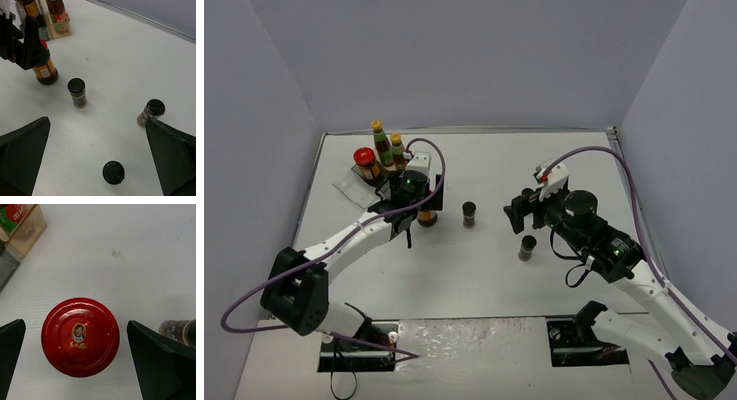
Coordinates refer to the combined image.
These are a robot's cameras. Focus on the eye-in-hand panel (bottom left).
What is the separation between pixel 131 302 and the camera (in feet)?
0.92

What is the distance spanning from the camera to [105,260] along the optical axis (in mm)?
289

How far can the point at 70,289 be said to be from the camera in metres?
0.28

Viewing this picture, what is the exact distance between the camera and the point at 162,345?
3.64 inches

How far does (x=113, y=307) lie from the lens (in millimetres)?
278

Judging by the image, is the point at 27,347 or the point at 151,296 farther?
the point at 151,296

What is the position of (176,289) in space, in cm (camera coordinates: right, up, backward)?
(12.5, 2.0, -28.8)

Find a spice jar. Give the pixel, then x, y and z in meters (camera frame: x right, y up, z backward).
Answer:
[194,332], at (0.099, -0.031, -0.185)

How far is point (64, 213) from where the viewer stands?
0.30m

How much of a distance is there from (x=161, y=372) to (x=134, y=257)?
0.759 ft

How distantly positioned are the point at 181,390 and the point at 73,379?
216 mm

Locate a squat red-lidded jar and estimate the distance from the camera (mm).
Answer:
(80, 337), 137 mm

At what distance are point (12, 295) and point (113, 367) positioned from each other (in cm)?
19.8

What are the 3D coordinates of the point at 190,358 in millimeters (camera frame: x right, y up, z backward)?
(36, -22, -70)

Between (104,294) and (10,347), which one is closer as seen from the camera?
(10,347)

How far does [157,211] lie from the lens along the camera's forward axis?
12.06 inches

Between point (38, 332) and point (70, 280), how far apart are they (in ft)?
0.32

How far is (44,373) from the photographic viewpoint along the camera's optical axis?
0.26 metres

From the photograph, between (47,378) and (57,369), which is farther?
(47,378)
